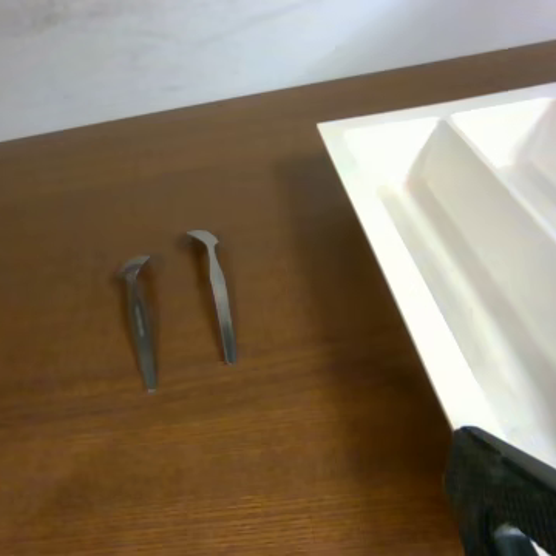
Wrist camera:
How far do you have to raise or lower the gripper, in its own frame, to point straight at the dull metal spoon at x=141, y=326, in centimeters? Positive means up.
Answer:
-10.0
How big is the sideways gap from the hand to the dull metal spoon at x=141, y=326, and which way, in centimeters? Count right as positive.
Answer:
-4.7
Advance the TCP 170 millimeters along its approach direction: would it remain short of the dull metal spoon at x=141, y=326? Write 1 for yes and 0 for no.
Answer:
1
